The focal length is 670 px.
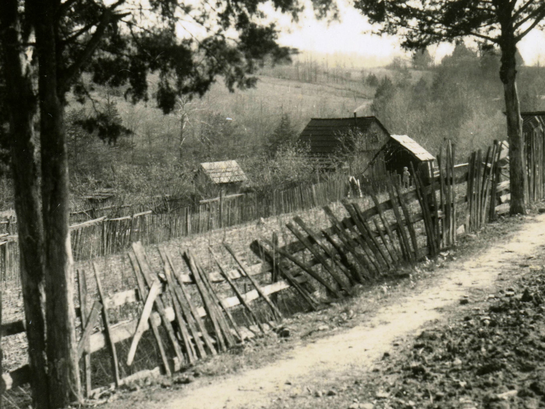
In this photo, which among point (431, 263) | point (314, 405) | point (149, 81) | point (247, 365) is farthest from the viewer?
point (431, 263)

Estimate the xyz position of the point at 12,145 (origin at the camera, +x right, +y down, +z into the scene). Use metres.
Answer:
(-2.35, -0.53, 6.01)

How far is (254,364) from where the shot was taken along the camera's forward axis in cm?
663

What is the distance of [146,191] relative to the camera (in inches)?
1273

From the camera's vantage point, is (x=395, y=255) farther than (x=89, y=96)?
Yes

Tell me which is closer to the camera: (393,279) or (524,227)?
(393,279)

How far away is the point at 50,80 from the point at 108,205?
68.4 ft

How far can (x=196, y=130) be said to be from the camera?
54526mm

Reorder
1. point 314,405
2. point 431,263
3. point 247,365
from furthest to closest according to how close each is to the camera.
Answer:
point 431,263
point 247,365
point 314,405

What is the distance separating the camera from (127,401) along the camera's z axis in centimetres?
620

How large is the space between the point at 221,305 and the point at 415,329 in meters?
2.09

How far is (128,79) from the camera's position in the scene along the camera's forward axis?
7.31 m

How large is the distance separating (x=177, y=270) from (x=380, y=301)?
2430 mm

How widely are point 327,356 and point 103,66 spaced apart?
12.7 feet

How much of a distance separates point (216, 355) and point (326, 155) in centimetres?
2929

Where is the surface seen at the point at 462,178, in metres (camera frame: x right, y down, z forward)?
(3.19, -0.43, 11.36)

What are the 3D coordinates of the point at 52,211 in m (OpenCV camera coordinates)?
(-2.03, 0.06, 6.13)

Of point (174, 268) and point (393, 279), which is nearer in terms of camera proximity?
point (174, 268)

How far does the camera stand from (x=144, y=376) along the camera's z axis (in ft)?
21.7

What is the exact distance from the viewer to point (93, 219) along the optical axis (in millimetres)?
20269

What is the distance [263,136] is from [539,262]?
4684 cm

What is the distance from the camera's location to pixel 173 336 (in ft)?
22.5

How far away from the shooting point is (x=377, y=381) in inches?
213
